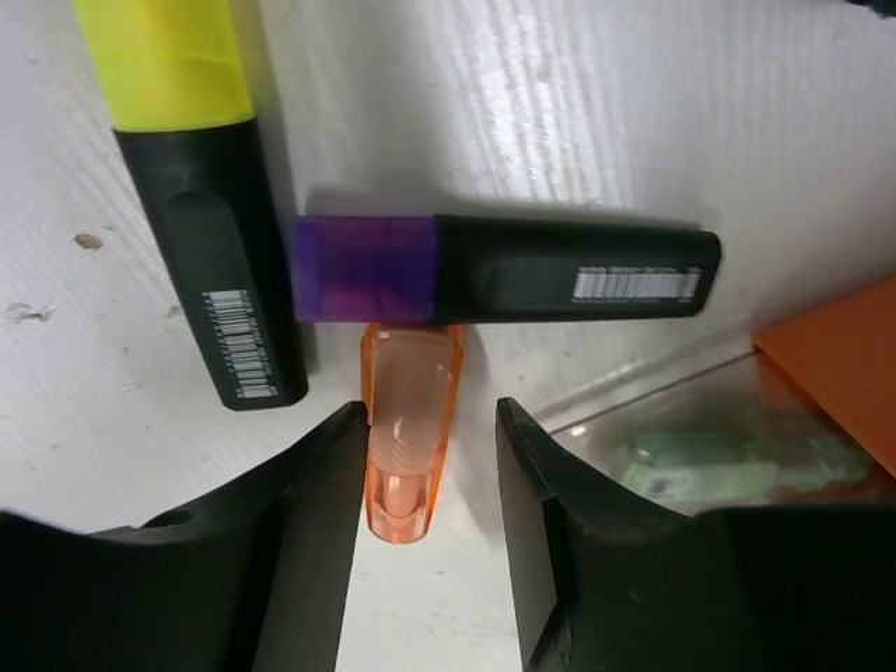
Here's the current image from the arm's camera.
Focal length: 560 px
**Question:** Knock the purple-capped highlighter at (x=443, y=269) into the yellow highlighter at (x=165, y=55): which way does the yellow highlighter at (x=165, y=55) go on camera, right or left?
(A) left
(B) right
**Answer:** (A)

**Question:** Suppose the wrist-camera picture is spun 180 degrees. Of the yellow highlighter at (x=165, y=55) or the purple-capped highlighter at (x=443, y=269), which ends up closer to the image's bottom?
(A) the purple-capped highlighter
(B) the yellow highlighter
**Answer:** (B)

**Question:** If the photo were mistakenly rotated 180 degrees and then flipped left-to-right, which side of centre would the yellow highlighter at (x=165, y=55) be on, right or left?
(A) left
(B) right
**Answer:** (A)

